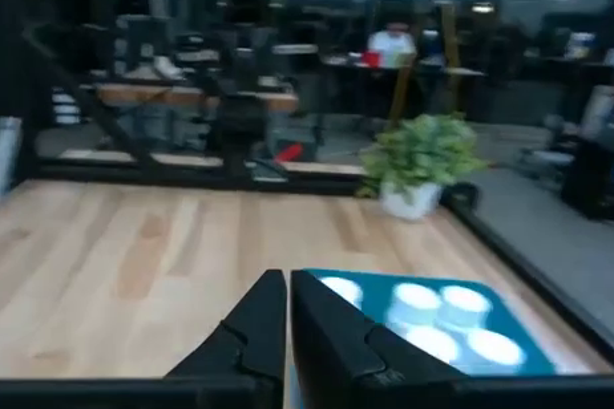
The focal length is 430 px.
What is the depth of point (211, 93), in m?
0.696
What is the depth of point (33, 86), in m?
0.705
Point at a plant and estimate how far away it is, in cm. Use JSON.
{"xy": [419, 154], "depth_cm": 63.3}
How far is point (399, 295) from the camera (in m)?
0.367
